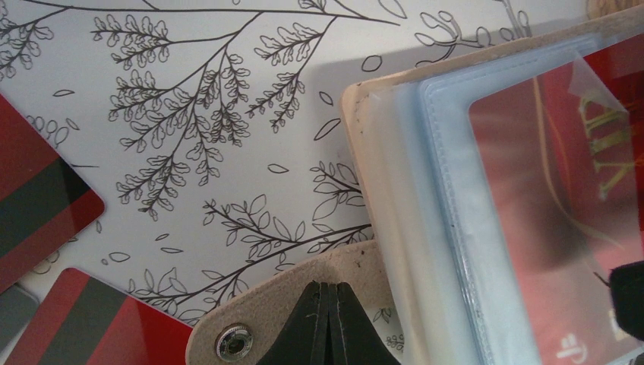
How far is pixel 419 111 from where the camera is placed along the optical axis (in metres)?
0.083

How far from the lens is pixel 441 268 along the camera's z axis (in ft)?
0.288

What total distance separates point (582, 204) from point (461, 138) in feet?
0.129

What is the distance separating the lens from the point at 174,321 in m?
0.093

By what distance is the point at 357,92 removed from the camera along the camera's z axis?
3.57 inches

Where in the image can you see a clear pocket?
(562, 190)

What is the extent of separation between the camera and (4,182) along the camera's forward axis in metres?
0.084

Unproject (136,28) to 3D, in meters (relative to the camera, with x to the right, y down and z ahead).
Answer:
(-0.048, -0.039, 0.084)

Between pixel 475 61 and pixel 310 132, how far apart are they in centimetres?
4.9

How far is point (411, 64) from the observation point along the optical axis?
0.094 m

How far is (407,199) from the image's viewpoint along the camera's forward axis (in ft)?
0.284

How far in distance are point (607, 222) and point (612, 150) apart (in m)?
0.020

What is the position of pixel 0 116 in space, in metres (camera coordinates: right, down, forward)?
(-0.081, -0.016, 0.082)

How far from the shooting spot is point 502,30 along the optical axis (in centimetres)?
9.6

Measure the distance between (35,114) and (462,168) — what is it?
11.0cm
